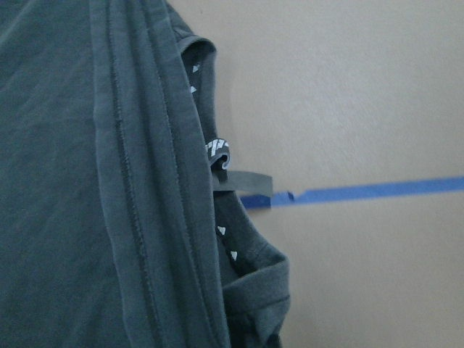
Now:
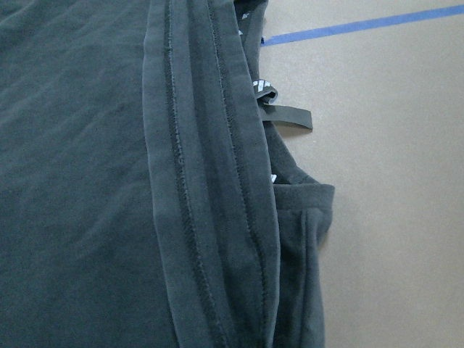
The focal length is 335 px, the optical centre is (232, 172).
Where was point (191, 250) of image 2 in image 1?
out of view
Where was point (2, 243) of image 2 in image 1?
out of view
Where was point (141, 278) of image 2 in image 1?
out of view
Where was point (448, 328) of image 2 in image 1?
out of view
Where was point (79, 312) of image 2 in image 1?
out of view
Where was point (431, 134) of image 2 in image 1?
out of view
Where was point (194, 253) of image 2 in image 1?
out of view
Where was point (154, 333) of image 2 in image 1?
out of view
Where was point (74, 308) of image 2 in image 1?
out of view
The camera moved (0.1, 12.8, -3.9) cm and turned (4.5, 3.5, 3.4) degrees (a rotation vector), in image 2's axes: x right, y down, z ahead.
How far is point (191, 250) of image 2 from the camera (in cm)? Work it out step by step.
Same point in image 1: out of view, so can't triangulate
Estimated depth ≈ 17.4 cm
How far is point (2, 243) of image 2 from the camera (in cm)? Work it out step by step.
Same point in image 1: out of view, so can't triangulate
Estimated depth ≈ 19.0 cm
